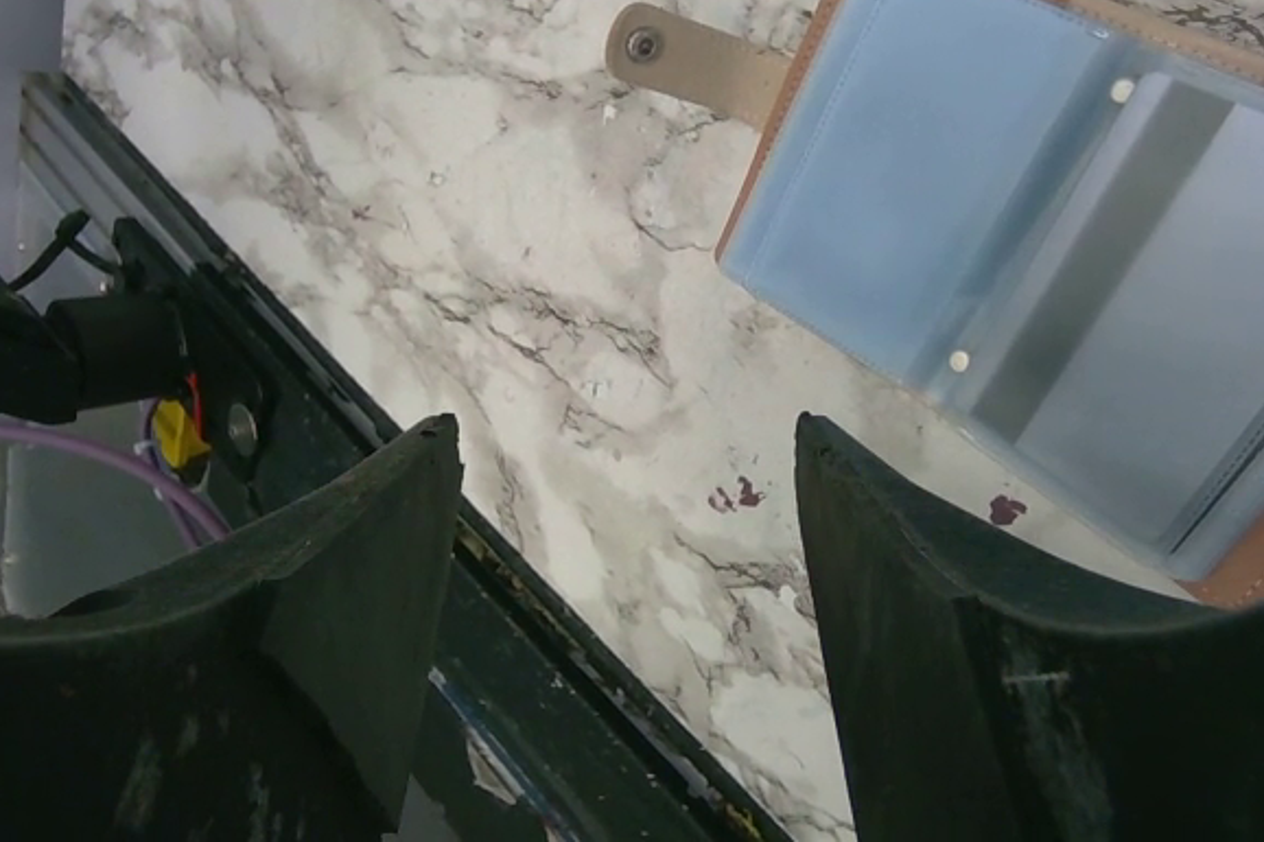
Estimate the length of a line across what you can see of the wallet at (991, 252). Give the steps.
Physical size ≈ 10.0 cm
Endpoints: (901, 384), (1153, 16)
Size in the image = sqrt((1153 - 901)^2 + (384 - 16)^2) = 446 px
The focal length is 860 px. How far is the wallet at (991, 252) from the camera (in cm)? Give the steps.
Distance from the camera = focal length * physical size / size in the image = 860 * 10.0 / 446 = 19.3 cm
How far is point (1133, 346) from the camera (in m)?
0.182
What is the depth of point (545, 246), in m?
0.312
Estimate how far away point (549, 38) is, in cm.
29.7
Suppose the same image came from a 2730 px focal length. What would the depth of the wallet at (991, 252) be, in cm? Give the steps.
Distance from the camera = focal length * physical size / size in the image = 2730 * 10.0 / 446 = 61.2 cm
